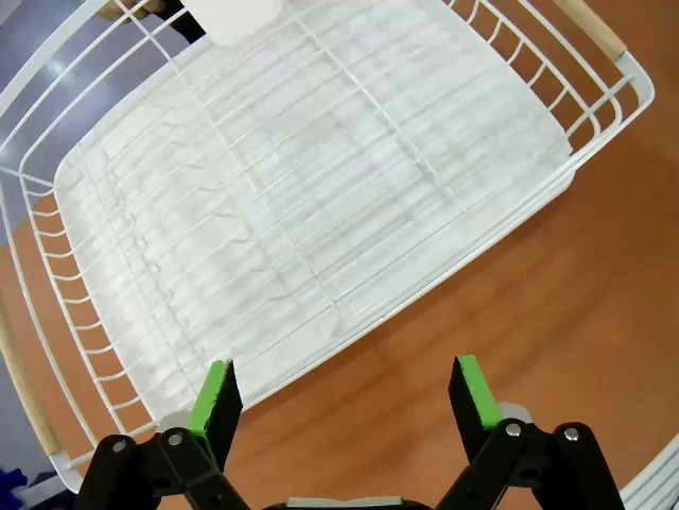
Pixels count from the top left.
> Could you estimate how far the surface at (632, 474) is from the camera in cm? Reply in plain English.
Estimated at 24.0 cm.
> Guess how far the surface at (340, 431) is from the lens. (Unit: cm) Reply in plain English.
27.8 cm from the camera.
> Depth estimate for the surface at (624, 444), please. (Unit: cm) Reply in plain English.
Maybe 24.6 cm.
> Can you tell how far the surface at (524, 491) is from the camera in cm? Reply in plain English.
Maybe 25.2 cm.
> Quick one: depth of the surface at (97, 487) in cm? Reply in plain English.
Close to 7.4 cm.
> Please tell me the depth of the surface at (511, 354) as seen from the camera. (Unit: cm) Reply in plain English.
The camera is 27.0 cm from the surface at (511, 354).
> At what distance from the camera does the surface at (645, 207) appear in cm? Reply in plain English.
That's 26.7 cm.
